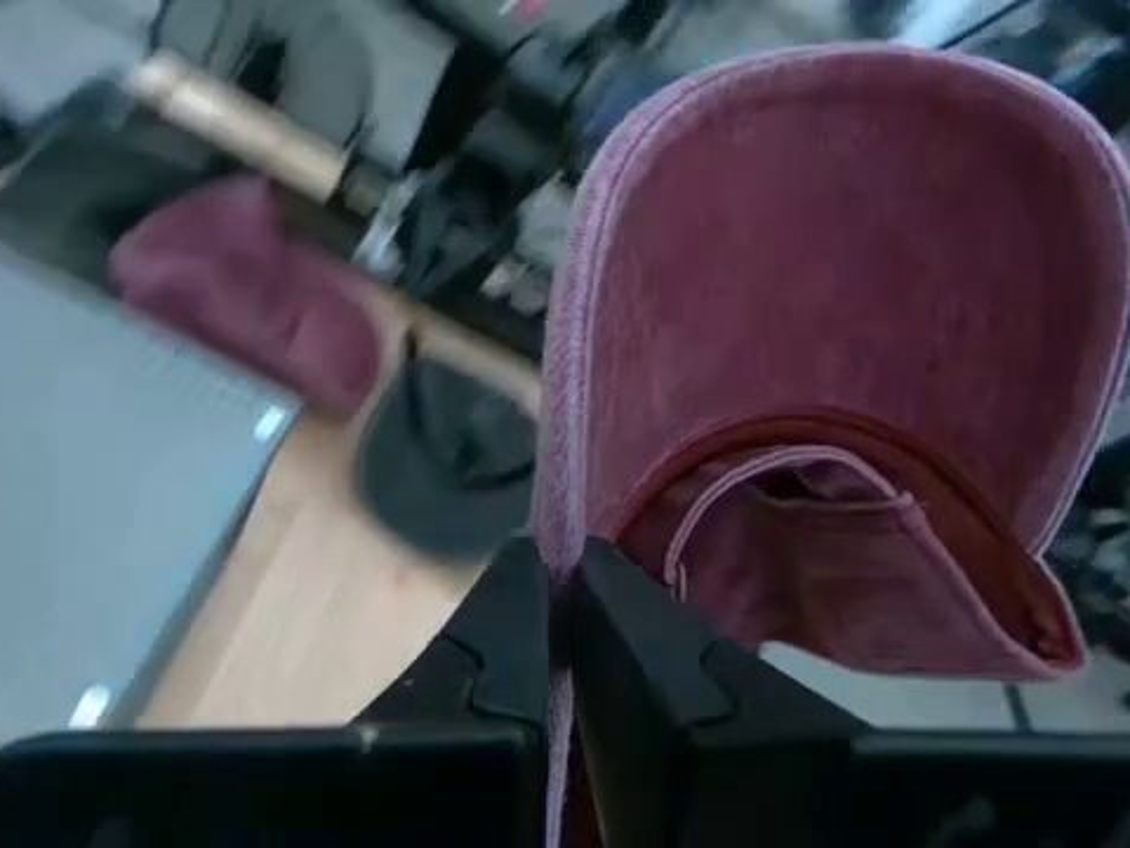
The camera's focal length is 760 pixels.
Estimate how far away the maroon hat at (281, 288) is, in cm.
62.5
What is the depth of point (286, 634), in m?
0.492
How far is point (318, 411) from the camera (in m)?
0.627
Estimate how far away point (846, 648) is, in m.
0.164
